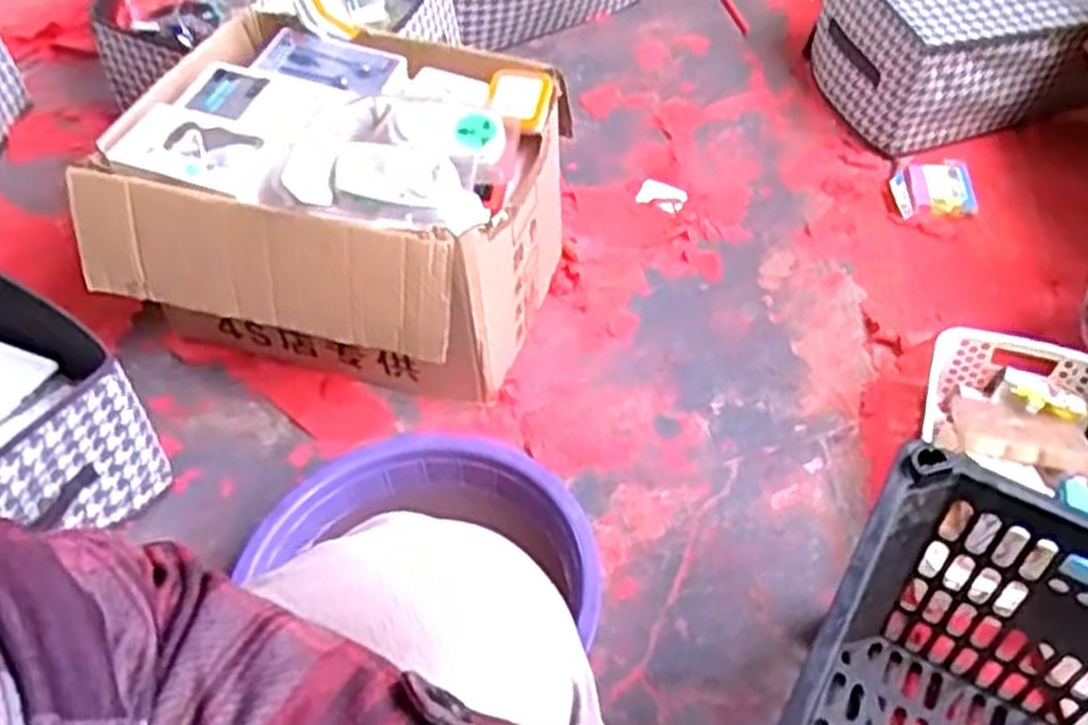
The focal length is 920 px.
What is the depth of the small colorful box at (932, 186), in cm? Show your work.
Endpoints: (889, 194), (973, 187)
True size ~ 11.4 cm
Size in the image = sqrt((973 - 889)**2 + (194 - 187)**2) = 84 px
Distance from the camera = focal length * true size / size in the image = 920 * 11.4 / 84 = 124.9 cm
